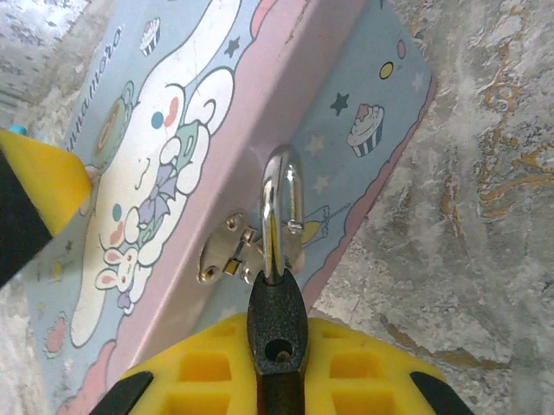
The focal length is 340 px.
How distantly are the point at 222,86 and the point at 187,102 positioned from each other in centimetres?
1.5

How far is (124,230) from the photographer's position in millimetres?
107

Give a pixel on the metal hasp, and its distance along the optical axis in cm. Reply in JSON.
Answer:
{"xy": [227, 251], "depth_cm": 9.1}

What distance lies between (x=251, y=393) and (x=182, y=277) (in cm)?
3.5

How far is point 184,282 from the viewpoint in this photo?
0.284 ft

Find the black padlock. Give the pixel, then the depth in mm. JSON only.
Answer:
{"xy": [277, 320], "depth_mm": 75}

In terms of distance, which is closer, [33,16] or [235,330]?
[235,330]

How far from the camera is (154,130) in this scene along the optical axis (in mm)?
107

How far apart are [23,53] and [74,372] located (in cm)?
70.3

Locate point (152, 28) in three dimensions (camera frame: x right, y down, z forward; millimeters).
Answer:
(-46, -66, 123)

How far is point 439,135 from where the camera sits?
0.123m

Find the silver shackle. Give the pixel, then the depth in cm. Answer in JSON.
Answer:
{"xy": [279, 199], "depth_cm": 8.3}

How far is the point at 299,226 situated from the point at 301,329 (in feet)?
0.106

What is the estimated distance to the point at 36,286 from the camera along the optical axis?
15.0 cm

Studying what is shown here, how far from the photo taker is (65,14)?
52.2 cm

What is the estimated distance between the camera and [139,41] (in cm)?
12.8

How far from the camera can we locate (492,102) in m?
0.113

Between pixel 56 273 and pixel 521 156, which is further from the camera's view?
pixel 56 273

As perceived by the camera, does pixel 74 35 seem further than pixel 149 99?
Yes

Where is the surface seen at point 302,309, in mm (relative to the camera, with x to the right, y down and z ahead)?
(6, 24, 79)
